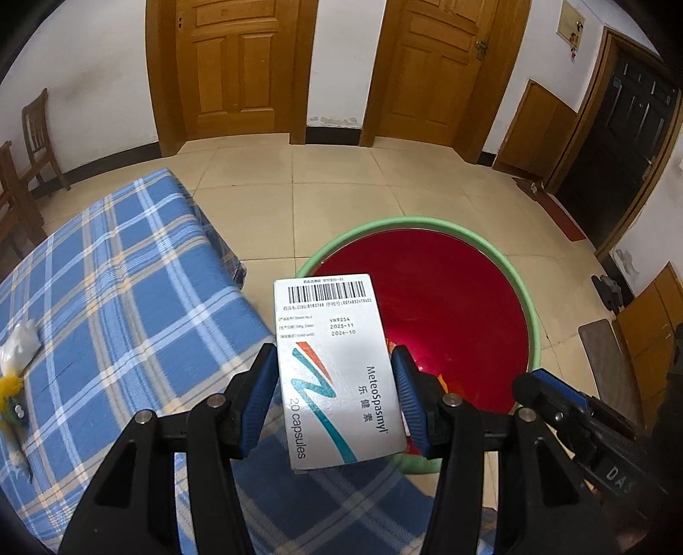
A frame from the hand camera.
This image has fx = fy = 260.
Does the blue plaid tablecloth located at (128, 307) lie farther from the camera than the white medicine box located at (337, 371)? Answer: yes
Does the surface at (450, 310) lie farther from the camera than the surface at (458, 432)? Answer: yes
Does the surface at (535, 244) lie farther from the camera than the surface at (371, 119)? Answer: no
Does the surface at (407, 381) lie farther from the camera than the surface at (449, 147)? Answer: no
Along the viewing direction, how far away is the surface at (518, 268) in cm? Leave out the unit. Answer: 106.1
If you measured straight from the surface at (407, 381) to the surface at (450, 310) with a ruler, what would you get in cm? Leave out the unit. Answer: 26.5
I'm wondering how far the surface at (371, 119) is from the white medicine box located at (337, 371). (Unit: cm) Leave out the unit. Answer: 170.4
